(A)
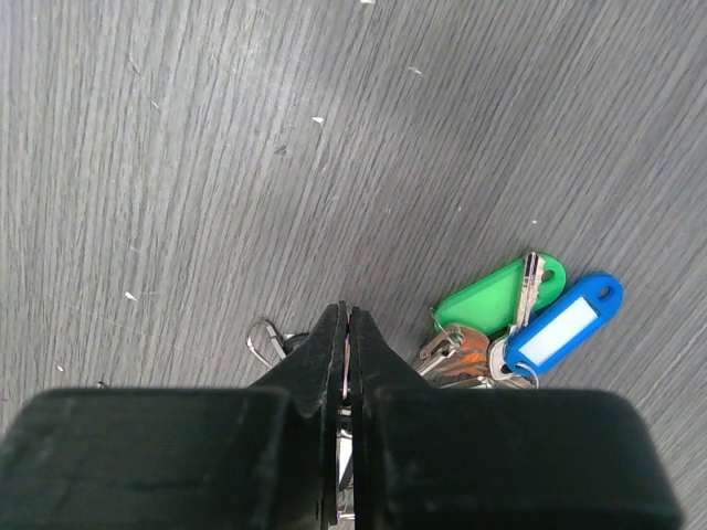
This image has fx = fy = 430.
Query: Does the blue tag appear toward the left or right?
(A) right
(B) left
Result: (A)
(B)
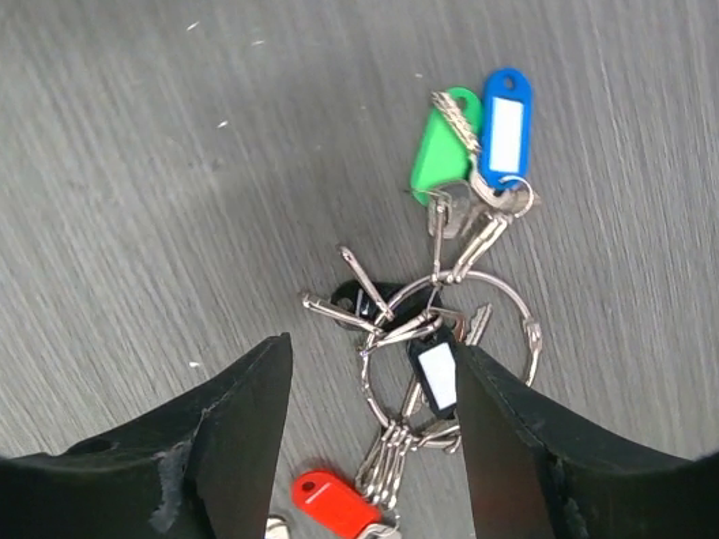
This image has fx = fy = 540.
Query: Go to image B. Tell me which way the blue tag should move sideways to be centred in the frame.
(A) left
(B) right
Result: (A)
